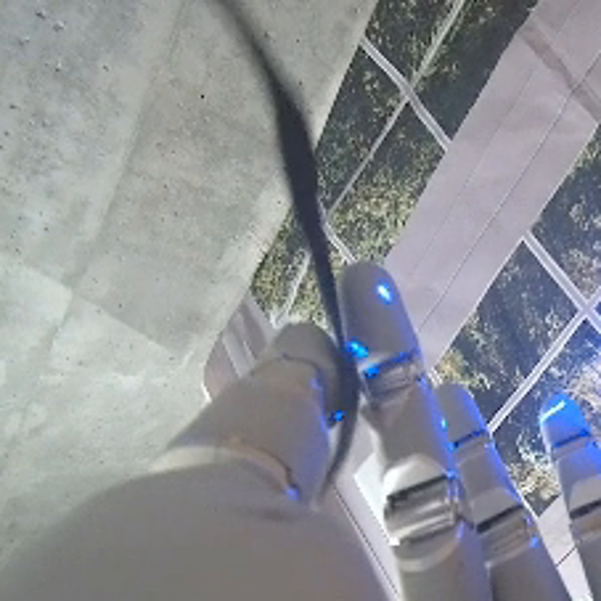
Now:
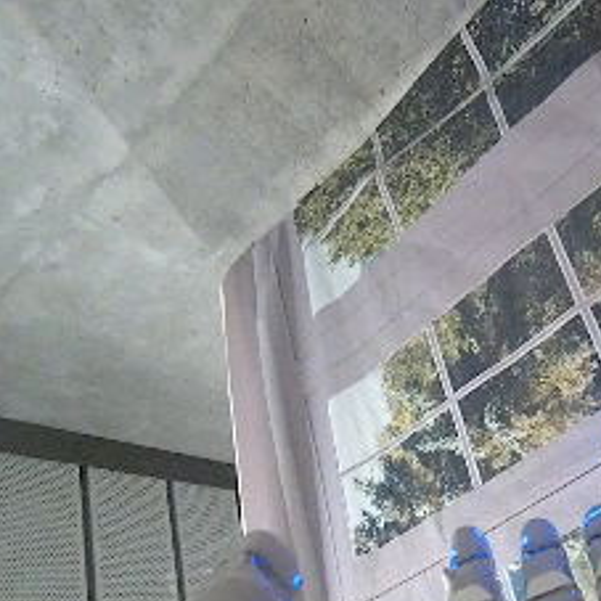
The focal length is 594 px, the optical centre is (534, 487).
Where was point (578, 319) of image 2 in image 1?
[586, 324]
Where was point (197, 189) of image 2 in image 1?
[148, 303]
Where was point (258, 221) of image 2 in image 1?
[217, 308]
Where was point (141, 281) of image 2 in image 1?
[124, 409]
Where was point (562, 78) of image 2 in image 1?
[490, 66]
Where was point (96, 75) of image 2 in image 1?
[15, 236]
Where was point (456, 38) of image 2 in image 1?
[359, 51]
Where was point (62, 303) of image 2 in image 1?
[57, 458]
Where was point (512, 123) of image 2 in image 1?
[451, 131]
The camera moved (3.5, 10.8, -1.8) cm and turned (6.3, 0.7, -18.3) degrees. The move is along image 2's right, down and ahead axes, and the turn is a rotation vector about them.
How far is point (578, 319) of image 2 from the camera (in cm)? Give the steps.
Same point in image 1: (586, 324)
Lens distortion: small, but non-square pixels can throw off triangulation
Depth ≈ 66.6 cm
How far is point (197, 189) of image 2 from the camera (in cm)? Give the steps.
Same point in image 1: (148, 303)
Lens distortion: small, but non-square pixels can throw off triangulation
Depth ≈ 95.4 cm
